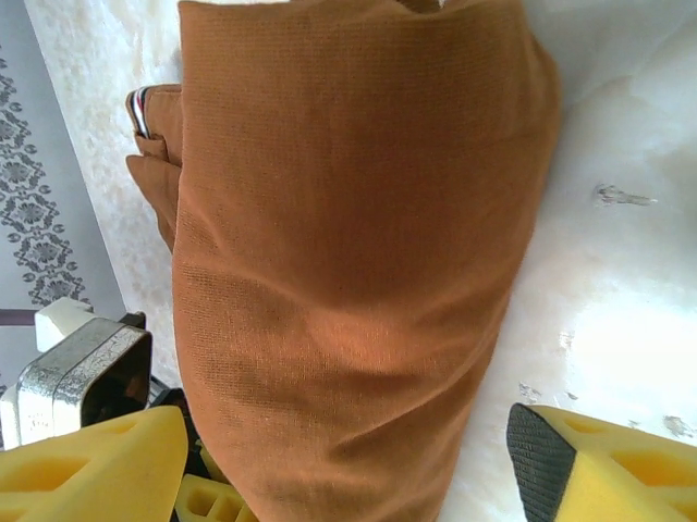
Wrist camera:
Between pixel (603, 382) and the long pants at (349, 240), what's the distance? Close to 10.1 cm.
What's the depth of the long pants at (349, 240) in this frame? About 9.6 cm from the camera.
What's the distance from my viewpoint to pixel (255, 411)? Around 11.1 cm.
